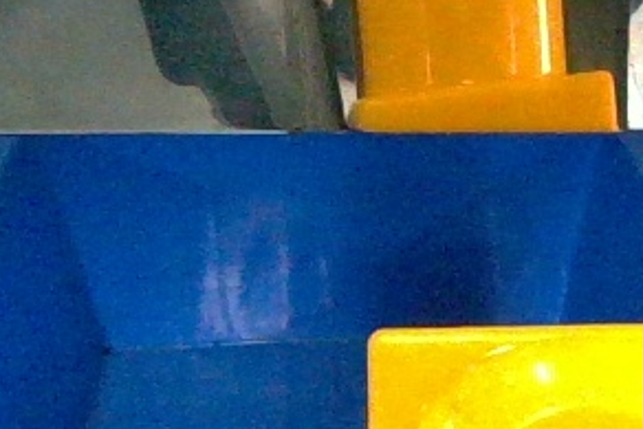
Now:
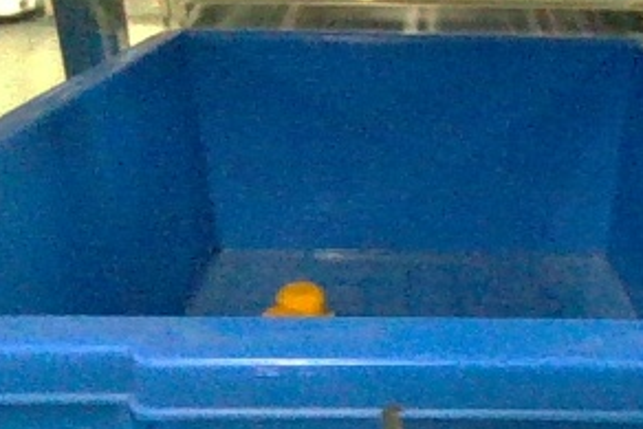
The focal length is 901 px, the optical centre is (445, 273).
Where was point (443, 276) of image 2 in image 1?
hidden
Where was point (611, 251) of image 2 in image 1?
hidden
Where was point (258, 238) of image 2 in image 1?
[155, 334]
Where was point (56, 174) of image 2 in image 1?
out of view
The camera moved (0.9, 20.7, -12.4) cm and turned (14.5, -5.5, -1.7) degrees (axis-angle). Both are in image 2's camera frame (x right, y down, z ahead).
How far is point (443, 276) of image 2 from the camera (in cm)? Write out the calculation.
In image 1: hidden, so can't triangulate
Depth by eye ≈ 66.1 cm
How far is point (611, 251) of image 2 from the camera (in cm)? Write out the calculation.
In image 1: hidden, so can't triangulate
Depth by eye ≈ 67.7 cm
